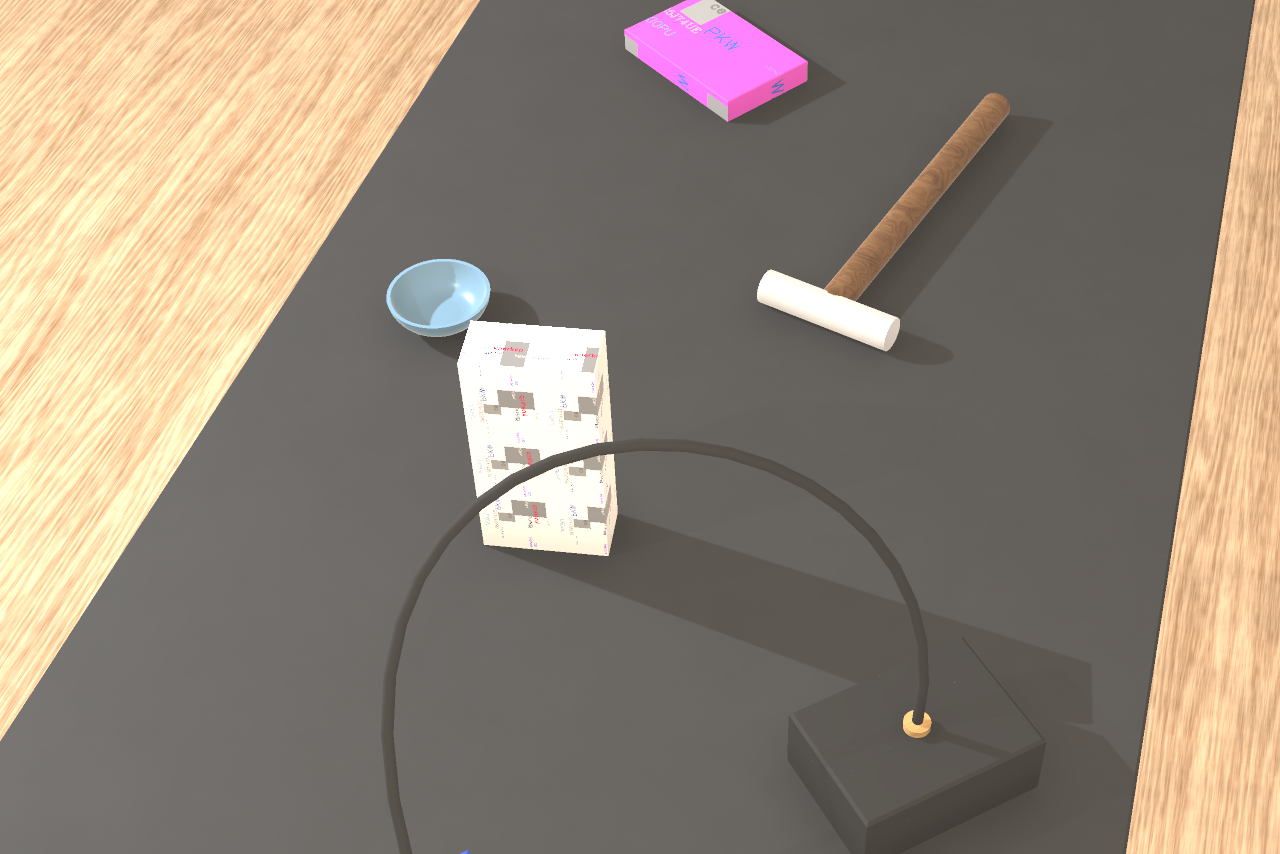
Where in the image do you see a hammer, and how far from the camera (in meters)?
(883, 242), 1.482 meters

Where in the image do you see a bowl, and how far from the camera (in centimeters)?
(438, 297), 148.7 centimeters

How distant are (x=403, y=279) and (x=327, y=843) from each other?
0.493 meters

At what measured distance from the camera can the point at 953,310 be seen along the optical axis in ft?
4.790

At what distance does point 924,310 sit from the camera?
1.461m

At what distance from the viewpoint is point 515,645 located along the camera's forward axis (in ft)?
4.098

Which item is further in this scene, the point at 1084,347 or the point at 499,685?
the point at 1084,347

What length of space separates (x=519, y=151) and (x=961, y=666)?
2.200 ft

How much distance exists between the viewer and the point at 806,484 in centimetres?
100.5

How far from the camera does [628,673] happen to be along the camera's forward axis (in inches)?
48.41

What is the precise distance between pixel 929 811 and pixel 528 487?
342mm

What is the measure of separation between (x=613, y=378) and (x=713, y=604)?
230mm

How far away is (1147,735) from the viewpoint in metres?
2.249

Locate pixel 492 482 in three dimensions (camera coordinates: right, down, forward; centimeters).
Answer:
(-9.9, 3.7, 126.2)

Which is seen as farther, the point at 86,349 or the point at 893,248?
the point at 86,349

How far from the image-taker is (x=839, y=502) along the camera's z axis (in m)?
1.015

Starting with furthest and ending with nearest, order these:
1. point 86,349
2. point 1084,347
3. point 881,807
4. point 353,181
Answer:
point 353,181
point 86,349
point 1084,347
point 881,807

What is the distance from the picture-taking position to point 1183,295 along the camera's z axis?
4.797ft

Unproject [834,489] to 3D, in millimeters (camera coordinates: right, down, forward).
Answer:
(138, 44, 1335)
